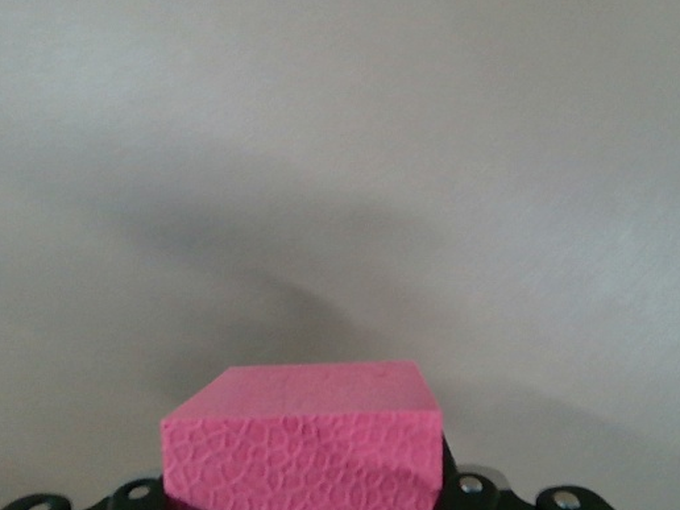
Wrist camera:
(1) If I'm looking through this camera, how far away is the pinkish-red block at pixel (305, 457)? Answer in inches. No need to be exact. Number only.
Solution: 4
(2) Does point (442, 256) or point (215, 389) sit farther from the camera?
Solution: point (442, 256)
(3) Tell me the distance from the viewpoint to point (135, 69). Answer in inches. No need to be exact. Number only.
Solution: 11
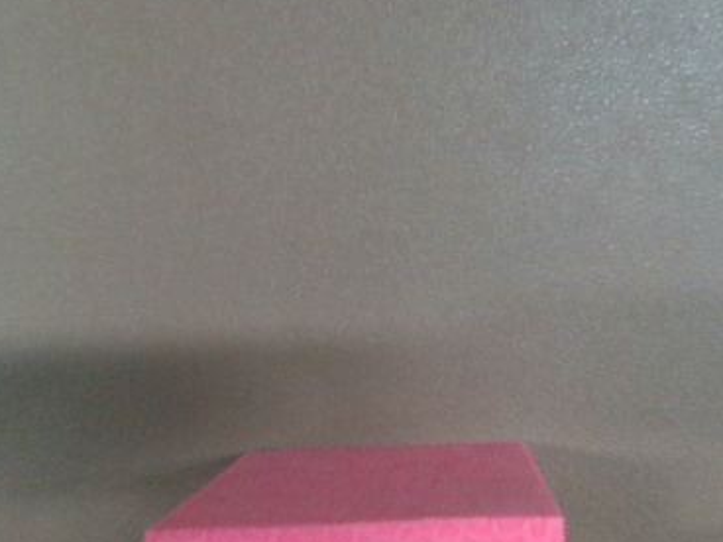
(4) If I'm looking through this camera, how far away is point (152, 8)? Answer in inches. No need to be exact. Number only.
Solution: 7
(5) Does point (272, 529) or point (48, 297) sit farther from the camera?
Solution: point (48, 297)
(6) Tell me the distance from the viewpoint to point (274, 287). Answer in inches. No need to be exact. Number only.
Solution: 7
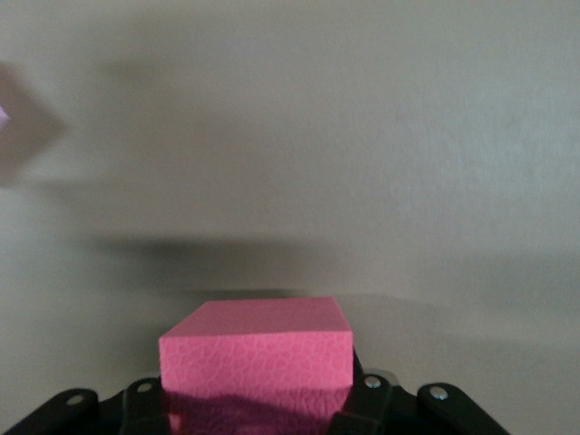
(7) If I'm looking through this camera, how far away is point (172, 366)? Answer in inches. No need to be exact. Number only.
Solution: 4
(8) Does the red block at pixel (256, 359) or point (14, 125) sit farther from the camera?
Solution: point (14, 125)
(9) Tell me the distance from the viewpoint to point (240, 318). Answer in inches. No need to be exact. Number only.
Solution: 5
